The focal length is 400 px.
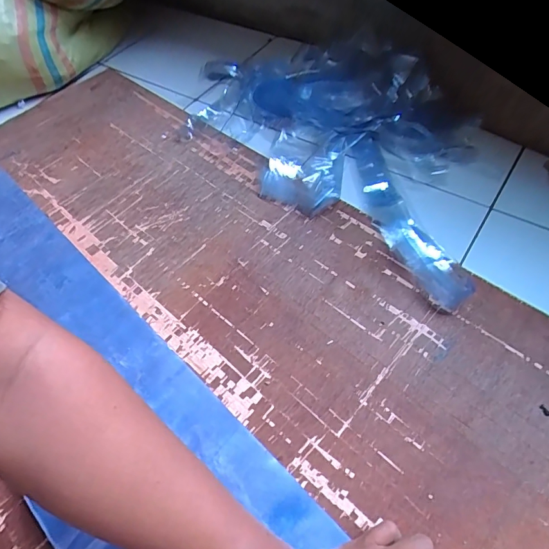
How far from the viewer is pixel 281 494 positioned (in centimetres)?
39.1

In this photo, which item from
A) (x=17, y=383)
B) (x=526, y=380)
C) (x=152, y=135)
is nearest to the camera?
(x=17, y=383)

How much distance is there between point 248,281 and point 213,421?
0.638 ft

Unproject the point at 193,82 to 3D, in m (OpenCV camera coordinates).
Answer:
(-0.189, -0.450, 0.935)

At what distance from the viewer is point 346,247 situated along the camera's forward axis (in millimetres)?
574

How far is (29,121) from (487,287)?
93.8 cm

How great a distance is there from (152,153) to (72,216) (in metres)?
0.187

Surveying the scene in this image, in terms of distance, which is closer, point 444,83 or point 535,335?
point 535,335

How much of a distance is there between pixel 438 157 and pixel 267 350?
434 mm

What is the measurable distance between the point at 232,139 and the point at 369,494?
61.1 centimetres

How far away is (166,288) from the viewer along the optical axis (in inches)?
21.89

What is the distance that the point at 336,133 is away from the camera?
0.676m

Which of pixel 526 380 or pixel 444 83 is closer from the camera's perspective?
pixel 526 380

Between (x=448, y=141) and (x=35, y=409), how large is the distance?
692mm

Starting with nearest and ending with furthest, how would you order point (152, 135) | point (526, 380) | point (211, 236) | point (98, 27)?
point (526, 380) → point (211, 236) → point (152, 135) → point (98, 27)

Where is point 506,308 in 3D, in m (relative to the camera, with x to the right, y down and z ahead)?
(0.289, 0.042, 0.496)

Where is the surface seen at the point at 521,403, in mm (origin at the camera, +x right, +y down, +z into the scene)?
(270, 141, 435)

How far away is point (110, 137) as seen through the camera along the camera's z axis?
781 mm

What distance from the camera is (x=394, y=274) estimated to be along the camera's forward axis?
0.543m

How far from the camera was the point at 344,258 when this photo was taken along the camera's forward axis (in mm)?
566

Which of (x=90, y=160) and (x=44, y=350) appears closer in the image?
(x=44, y=350)

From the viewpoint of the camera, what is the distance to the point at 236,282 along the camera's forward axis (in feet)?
1.817

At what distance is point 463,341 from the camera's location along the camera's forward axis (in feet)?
1.577
